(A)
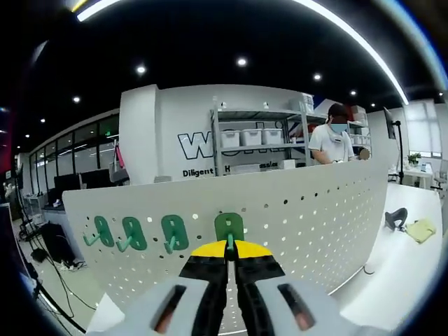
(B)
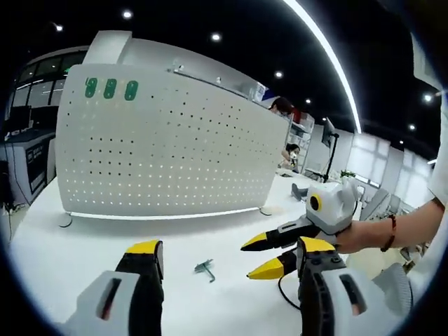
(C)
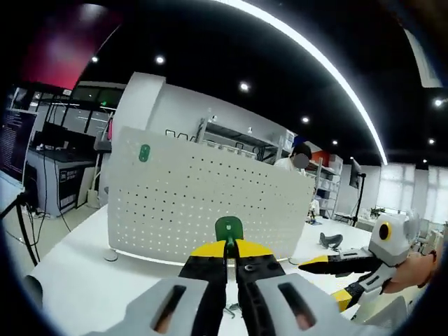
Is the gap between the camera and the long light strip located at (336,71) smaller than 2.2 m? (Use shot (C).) yep
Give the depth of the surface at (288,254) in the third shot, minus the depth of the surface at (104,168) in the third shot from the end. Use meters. -2.0
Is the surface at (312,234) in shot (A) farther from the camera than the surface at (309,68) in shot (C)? nope
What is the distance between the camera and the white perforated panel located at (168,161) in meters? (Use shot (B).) 0.3
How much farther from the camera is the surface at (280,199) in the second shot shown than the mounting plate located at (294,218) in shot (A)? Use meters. 0.6
